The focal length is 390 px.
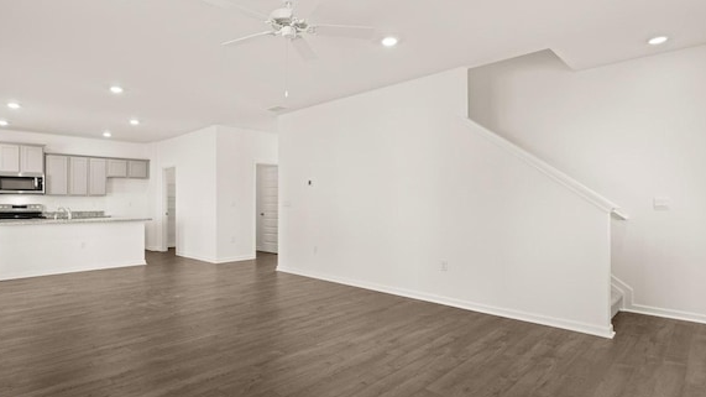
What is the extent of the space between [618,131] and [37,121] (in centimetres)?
940

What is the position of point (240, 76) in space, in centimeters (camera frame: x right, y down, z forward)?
(-139, -151, 474)

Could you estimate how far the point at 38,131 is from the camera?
8.13 m

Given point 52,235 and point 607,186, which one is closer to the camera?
point 607,186

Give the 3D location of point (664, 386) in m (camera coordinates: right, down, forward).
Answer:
(2.10, 1.27, 2.69)

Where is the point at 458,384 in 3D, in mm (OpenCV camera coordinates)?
(710, 1258, 2645)

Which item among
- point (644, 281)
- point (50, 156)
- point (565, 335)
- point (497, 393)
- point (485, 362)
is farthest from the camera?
point (50, 156)

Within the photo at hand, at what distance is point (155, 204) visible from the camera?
960 centimetres

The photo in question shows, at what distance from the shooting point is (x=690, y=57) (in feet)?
13.4

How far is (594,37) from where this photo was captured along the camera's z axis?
12.3ft

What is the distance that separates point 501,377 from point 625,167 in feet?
10.1

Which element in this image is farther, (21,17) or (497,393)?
(21,17)

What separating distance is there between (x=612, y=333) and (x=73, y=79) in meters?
6.60

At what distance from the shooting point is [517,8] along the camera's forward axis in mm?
3154

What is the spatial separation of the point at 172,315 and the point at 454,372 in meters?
2.93

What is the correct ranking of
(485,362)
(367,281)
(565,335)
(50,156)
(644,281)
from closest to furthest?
(485,362), (565,335), (644,281), (367,281), (50,156)

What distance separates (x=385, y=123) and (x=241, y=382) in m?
3.74

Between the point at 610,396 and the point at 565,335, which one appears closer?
the point at 610,396

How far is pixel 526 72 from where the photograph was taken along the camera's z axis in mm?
5073

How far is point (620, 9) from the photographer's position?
3.18m

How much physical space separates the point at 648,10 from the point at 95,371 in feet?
16.6

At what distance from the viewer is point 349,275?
18.8 ft

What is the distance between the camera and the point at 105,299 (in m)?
4.69
